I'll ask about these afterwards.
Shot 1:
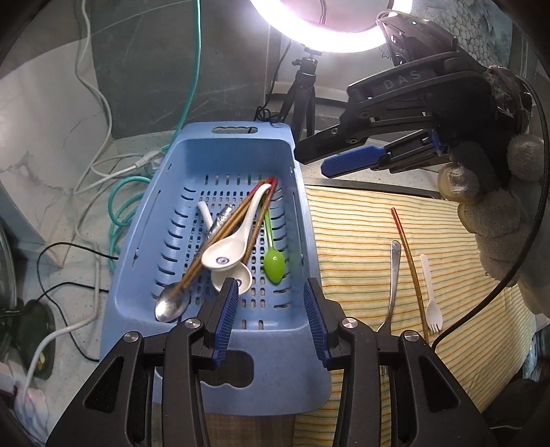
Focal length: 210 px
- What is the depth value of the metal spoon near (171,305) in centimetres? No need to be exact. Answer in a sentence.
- The distance between the camera and the metal spoon near (171,305) comes out to 20cm.
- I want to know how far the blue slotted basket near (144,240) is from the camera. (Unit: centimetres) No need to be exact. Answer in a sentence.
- The depth of the blue slotted basket near (144,240) is 19cm.
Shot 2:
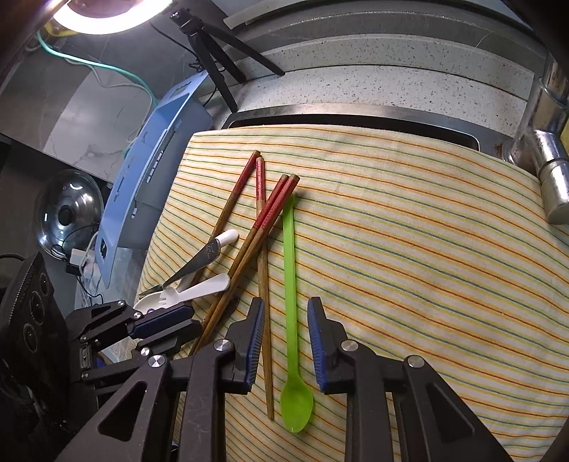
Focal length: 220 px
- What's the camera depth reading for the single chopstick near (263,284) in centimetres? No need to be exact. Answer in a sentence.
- In this image, the depth of the single chopstick near (263,284) is roughly 16cm.
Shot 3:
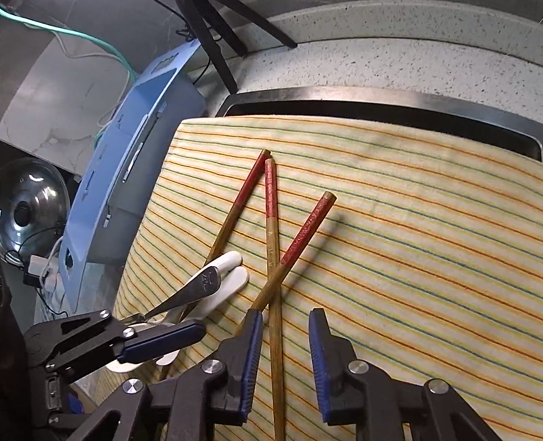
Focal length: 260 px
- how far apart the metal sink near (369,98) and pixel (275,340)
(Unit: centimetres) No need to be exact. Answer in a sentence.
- The 3D distance between the metal sink near (369,98) and pixel (275,340) comes to 21cm.
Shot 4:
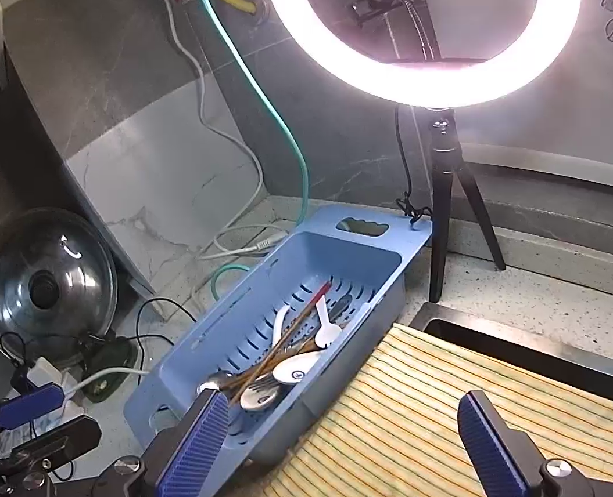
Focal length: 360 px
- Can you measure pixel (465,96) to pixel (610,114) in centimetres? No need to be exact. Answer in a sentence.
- The distance from pixel (465,96) to pixel (610,114) is 19cm.
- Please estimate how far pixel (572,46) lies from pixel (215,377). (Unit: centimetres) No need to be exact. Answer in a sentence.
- Measured point to point, pixel (572,46) and pixel (215,377) are 54cm apart.
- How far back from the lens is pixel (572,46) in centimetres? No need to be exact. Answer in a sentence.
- The range from the camera to pixel (572,46) is 25cm.
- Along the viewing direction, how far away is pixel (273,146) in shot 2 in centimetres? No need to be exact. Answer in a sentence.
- The distance between the camera and pixel (273,146) in shot 2 comes out to 19cm.
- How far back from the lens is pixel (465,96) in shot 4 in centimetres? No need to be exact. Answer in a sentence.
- Pixel (465,96) in shot 4 is at a depth of 26cm.
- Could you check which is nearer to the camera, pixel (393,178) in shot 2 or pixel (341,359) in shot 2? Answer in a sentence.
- Measured from the camera, the closer of pixel (393,178) in shot 2 and pixel (341,359) in shot 2 is pixel (341,359) in shot 2.
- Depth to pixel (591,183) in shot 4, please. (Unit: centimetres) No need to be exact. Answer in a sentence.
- The depth of pixel (591,183) in shot 4 is 33cm.
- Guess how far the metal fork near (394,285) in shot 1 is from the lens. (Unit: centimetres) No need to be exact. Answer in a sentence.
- Looking through the camera, the metal fork near (394,285) in shot 1 is about 21cm away.
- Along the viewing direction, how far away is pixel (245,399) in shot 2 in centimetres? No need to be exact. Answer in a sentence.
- Pixel (245,399) in shot 2 appears at a camera distance of 14cm.
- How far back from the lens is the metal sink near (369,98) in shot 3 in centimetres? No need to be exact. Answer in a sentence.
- The metal sink near (369,98) in shot 3 has a depth from the camera of 21cm.
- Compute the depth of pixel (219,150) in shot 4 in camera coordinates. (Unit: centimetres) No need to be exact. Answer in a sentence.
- The camera sees pixel (219,150) in shot 4 at a depth of 62cm.
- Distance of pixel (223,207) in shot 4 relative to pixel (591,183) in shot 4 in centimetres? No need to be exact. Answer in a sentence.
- A straight line from pixel (591,183) in shot 4 to pixel (223,207) in shot 4 would be 59cm long.
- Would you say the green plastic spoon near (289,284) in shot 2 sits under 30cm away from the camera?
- Yep.
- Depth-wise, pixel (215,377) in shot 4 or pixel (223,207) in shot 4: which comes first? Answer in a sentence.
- Of pixel (215,377) in shot 4 and pixel (223,207) in shot 4, nearest the camera position is pixel (215,377) in shot 4.
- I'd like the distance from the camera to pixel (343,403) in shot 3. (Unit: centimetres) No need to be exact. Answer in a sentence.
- Along the camera's viewing axis, pixel (343,403) in shot 3 is 6cm out.
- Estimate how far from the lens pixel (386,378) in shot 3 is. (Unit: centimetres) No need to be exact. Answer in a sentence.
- The camera depth at pixel (386,378) in shot 3 is 6cm.
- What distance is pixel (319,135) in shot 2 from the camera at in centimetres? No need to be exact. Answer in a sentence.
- Looking through the camera, pixel (319,135) in shot 2 is about 17cm away.
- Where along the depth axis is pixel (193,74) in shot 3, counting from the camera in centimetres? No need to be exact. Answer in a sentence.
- Relative to the camera, pixel (193,74) in shot 3 sits at a depth of 44cm.
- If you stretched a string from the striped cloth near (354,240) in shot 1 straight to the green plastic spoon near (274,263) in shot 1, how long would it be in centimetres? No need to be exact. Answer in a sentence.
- The Euclidean distance from the striped cloth near (354,240) in shot 1 to the green plastic spoon near (274,263) in shot 1 measures 10cm.
